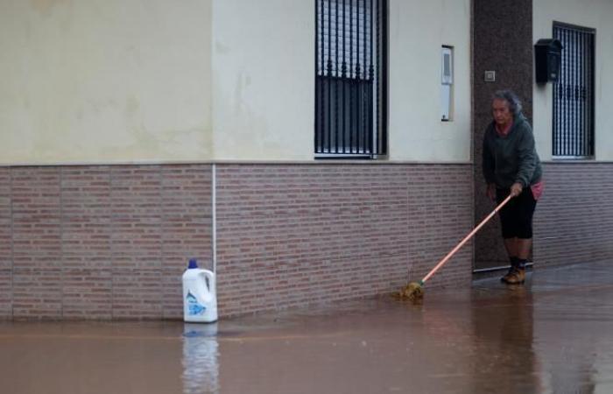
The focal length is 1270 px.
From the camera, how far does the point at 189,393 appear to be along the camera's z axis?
8.76m

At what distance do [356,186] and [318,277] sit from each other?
1.14 m

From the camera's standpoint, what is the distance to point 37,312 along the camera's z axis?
1236 centimetres

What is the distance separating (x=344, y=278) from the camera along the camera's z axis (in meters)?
13.6

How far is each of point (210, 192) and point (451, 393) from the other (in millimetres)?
3969

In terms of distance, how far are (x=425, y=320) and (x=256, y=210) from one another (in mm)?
1956

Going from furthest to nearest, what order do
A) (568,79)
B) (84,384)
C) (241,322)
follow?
(568,79) → (241,322) → (84,384)

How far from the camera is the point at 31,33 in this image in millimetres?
12625

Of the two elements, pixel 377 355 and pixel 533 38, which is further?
pixel 533 38

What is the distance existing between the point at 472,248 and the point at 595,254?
3610 millimetres

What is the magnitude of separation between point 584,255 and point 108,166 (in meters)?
8.49

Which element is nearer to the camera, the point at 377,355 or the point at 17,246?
the point at 377,355

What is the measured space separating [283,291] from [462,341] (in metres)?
2.48

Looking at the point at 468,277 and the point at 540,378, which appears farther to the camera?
the point at 468,277

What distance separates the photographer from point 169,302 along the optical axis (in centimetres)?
1205

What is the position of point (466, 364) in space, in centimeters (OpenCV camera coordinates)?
(123, 129, 977)

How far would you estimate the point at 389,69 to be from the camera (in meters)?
14.2

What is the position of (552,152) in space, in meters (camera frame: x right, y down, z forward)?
(3.40, -0.61, 17.53)

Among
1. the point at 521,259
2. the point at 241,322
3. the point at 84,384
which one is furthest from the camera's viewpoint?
the point at 521,259

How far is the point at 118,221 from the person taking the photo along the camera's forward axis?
39.8 ft

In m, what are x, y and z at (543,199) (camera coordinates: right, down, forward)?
(3.19, 0.03, 17.08)

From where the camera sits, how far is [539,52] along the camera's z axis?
667 inches

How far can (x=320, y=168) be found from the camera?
43.1 ft
